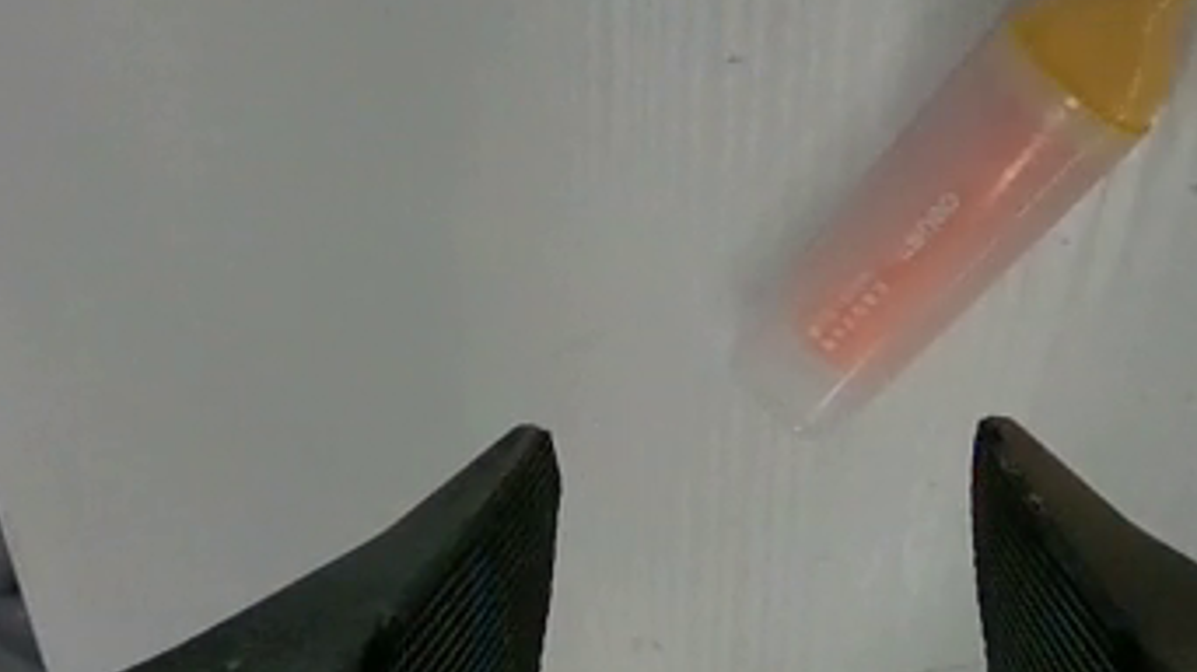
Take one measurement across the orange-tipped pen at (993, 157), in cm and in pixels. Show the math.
Actual size ≈ 2.3 cm
Endpoints: (936, 100), (1055, 218)
Size in pixels = sqrt((1055 - 936)^2 + (218 - 100)^2) = 168 px
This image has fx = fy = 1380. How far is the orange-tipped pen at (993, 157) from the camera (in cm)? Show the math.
Depth = focal length * actual size / size in pixels = 1380 * 2.3 / 168 = 18.9 cm
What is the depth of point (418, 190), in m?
0.251
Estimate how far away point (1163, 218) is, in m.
0.192
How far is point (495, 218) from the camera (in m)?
0.247
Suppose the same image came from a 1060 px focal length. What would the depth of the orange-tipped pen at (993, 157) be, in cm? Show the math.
Depth = focal length * actual size / size in pixels = 1060 * 2.3 / 168 = 14.5 cm
